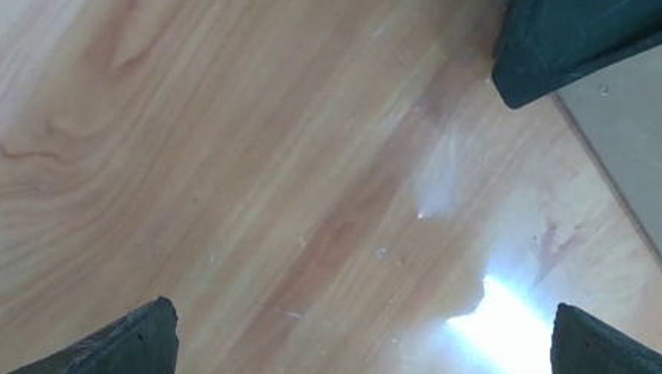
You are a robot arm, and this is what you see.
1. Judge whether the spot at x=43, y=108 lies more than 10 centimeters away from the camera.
yes
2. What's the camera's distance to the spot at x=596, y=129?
22.6 centimeters
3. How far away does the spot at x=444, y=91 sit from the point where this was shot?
22.5 centimeters
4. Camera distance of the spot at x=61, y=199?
21.7 centimeters
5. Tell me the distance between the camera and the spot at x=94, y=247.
21.7 centimeters
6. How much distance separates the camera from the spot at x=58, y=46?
21.7 centimeters
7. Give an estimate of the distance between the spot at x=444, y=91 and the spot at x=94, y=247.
12.7 centimeters
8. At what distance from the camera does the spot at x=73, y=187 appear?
21.7 centimeters
